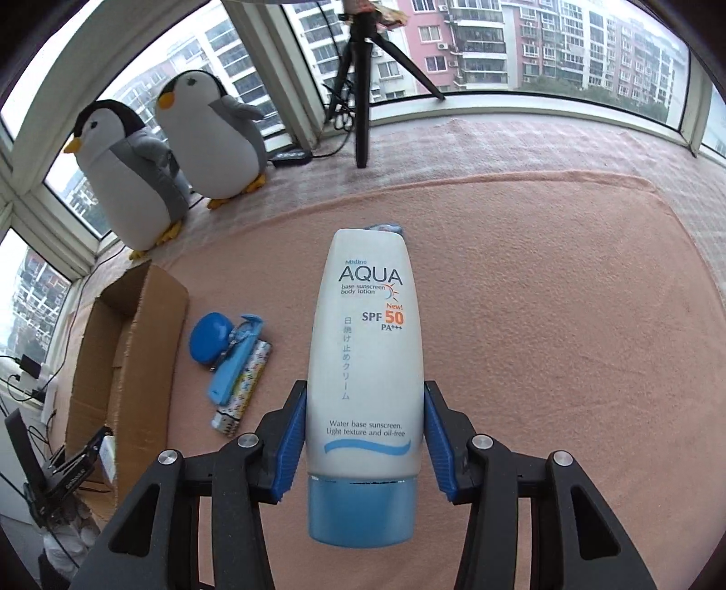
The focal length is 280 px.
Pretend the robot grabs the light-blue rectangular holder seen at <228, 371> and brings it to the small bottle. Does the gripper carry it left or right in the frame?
right

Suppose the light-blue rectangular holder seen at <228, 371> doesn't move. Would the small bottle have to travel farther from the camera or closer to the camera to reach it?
farther

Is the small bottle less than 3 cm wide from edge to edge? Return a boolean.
false

